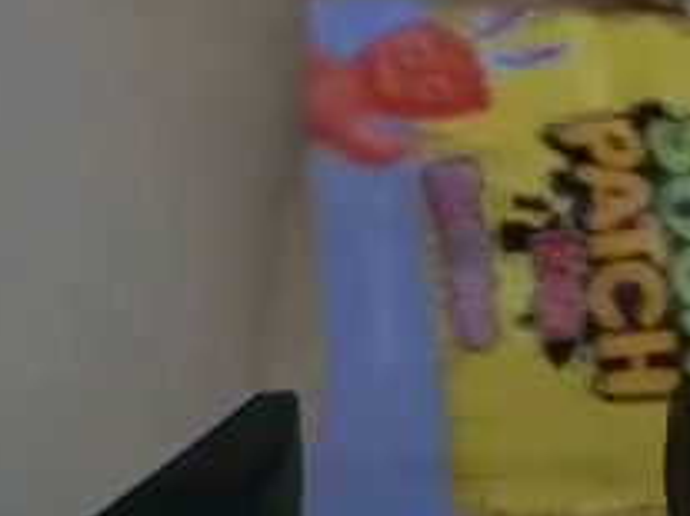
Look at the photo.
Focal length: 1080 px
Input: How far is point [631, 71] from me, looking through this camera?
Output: 145 mm
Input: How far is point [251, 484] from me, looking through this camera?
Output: 83 mm
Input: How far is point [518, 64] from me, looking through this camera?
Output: 144 mm
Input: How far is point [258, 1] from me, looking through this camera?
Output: 161 mm
